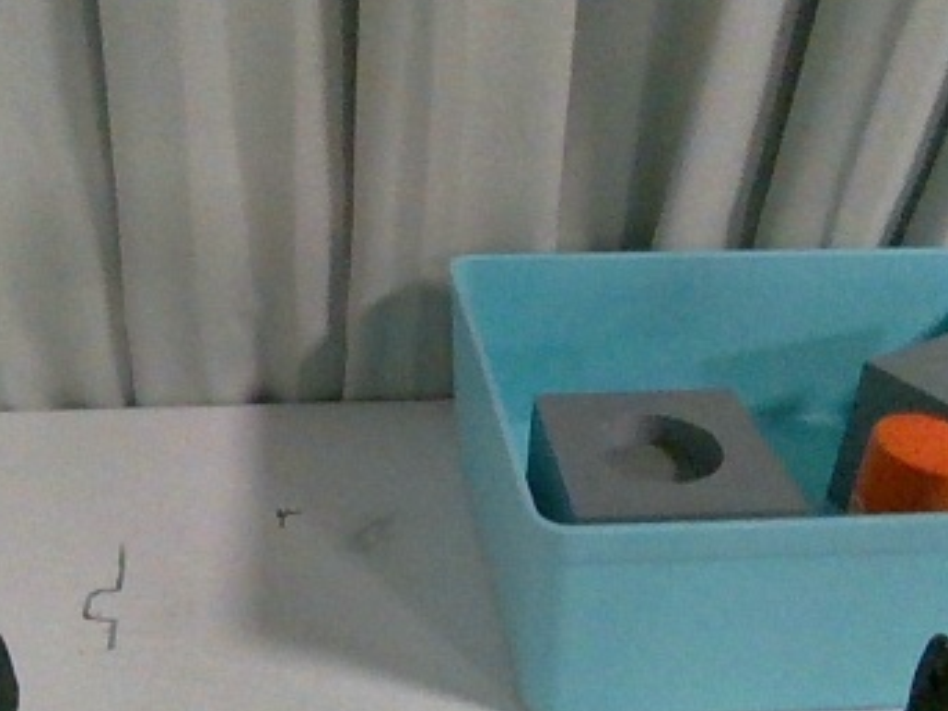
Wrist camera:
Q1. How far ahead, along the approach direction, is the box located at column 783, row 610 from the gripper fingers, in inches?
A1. ~9.2 inches

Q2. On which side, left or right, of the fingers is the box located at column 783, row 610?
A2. Right

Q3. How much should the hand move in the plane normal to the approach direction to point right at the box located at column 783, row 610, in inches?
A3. Right by 6.0 inches; down by 7.5 inches

